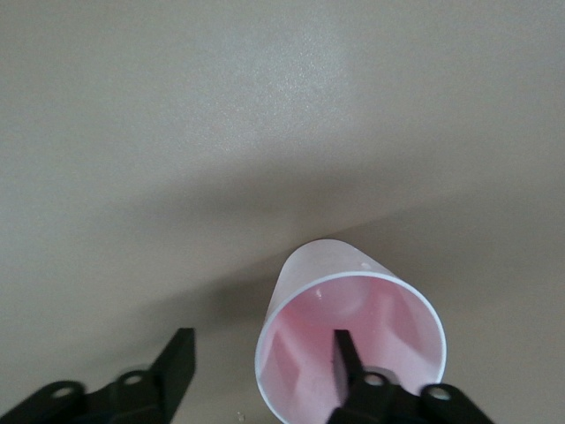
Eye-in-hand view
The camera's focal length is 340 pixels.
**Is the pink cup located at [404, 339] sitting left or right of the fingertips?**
right

